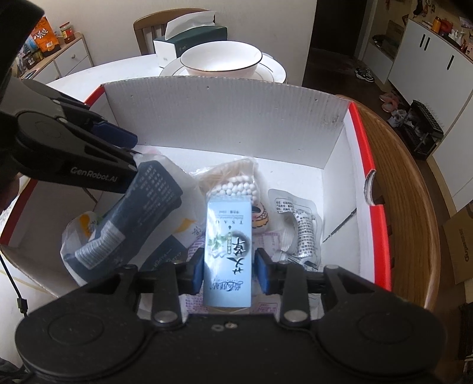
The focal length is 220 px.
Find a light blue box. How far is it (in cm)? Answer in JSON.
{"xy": [227, 268], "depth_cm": 12.6}
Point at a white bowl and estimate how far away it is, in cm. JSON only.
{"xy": [229, 59], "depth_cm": 28.9}
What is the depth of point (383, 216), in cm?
11.3
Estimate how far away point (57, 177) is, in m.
0.088
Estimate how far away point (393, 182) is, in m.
0.267
